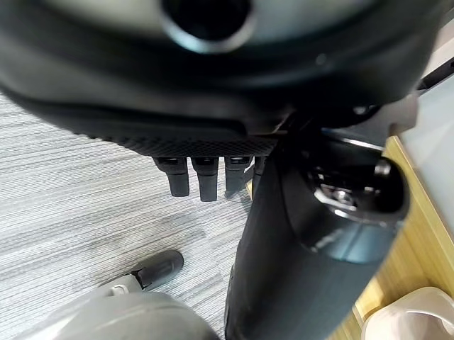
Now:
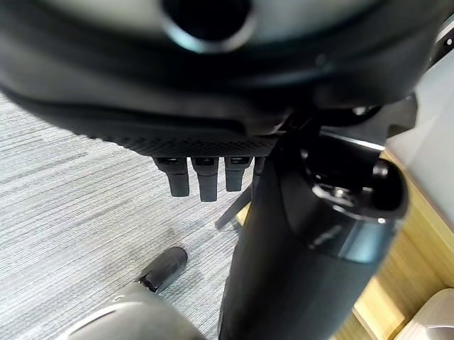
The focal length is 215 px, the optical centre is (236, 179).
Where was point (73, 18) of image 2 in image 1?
on the gripper
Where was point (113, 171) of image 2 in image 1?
hidden
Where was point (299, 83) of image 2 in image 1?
on the gripper
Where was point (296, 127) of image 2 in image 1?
on the gripper
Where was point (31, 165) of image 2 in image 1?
hidden
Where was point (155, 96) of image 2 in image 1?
on the gripper
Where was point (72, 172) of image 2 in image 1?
hidden
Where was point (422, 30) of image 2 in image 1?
on the gripper
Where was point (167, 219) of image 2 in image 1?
hidden
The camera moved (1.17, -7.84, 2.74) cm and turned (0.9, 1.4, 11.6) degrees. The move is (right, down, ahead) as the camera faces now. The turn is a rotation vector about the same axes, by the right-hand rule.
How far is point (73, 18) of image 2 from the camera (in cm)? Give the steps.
Same point in image 1: it moves with the camera, so can't triangulate
Estimated depth ~ 3.8 cm
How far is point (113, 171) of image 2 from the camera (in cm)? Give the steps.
Same point in image 1: hidden, so can't triangulate
Estimated depth ~ 56.8 cm
